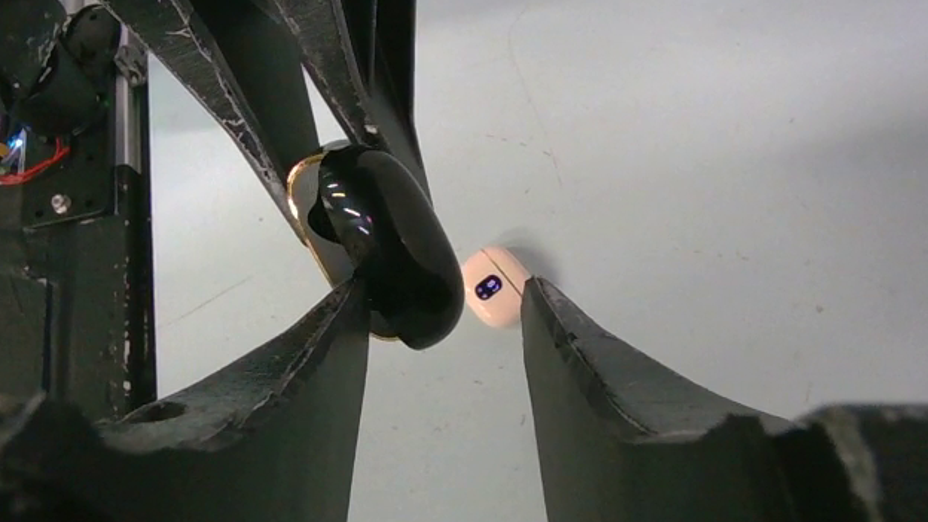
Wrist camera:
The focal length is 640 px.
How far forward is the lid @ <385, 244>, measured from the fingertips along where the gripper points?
approx. 0.3 in
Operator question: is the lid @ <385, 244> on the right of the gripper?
no
